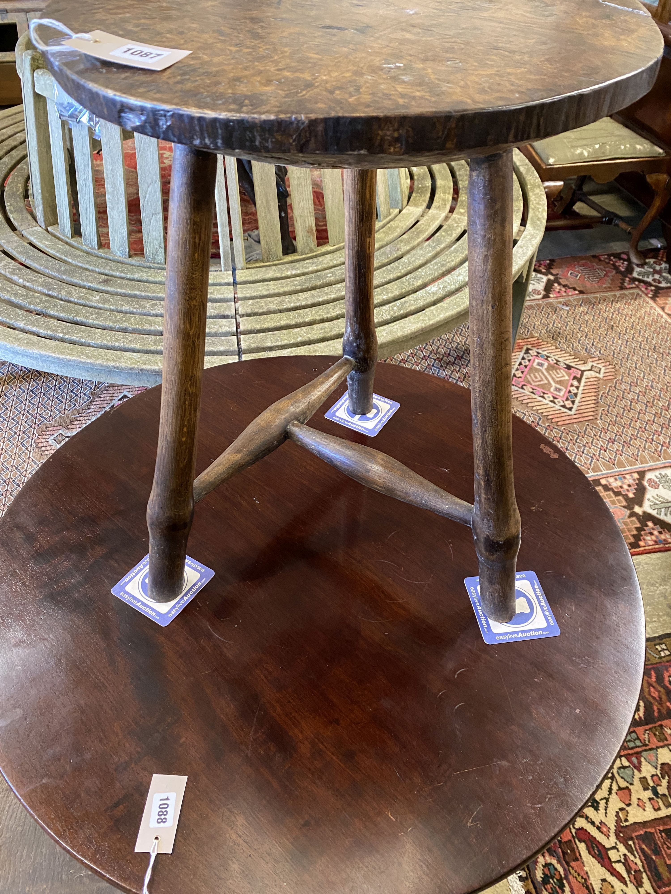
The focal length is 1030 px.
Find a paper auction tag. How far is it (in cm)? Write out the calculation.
Position in the image: (127, 51)
Opposite edges: (64, 40), (188, 55)
Size in pixels = sqrt((188 - 64)^2 + (55 - 40)^2) = 125 px
True size ≈ 9.8 cm
Depth = focal length * true size / size in pixels = 1030 * 9.8 / 125 = 80.8 cm
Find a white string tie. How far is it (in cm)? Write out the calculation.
Position in the image: (58, 29)
Opposite edges: (30, 31), (98, 41)
Size in pixels = sqrt((98 - 30)^2 + (41 - 31)^2) = 69 px
True size ≈ 5.7 cm
Depth = focal length * true size / size in pixels = 1030 * 5.7 / 69 = 85.1 cm
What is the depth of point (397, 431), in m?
1.33
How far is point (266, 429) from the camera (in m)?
1.18
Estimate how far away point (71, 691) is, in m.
1.01
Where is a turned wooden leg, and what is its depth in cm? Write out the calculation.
Position in the image: (493, 379)
Opposite edges: (489, 157), (497, 619)
Size in pixels = sqrt((497 - 489)^2 + (619 - 157)^2) = 462 px
True size ≈ 40.7 cm
Depth = focal length * true size / size in pixels = 1030 * 40.7 / 462 = 90.7 cm
